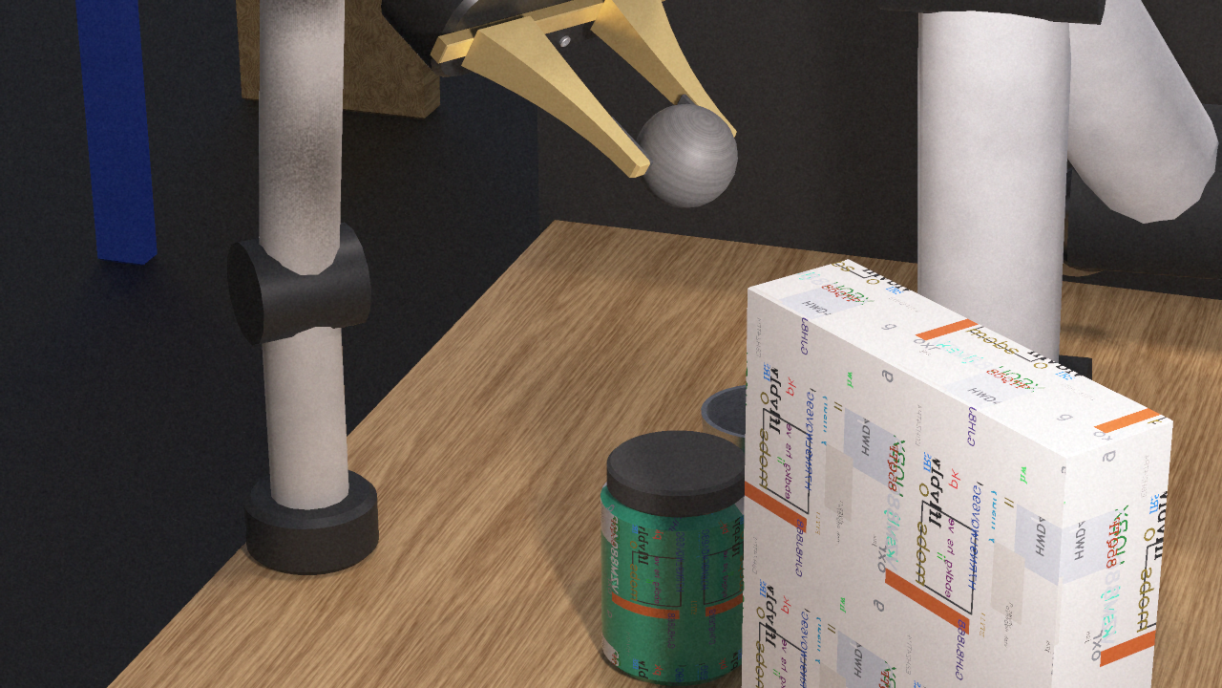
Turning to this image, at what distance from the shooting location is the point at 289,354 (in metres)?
1.53

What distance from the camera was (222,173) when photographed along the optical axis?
152.70 inches

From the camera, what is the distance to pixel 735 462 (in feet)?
4.74

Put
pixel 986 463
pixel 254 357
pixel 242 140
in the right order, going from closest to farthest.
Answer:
pixel 986 463
pixel 254 357
pixel 242 140

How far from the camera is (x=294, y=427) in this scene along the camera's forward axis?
1551mm

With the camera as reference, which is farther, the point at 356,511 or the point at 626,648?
the point at 356,511

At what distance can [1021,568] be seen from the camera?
109.3 centimetres

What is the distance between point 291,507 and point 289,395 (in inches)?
2.72

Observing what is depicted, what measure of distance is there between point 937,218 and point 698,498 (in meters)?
0.18

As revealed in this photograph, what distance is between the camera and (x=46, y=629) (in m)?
2.75

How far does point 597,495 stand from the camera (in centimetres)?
166.0

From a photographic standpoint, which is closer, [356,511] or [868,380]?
[868,380]

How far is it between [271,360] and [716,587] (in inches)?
11.12

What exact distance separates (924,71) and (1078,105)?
9.1 centimetres

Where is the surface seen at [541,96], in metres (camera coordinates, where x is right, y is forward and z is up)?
(-0.026, 1.084, 0.094)

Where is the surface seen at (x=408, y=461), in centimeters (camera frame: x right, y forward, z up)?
(-12.2, 170.3, -7.0)

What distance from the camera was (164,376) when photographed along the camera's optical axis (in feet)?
10.75

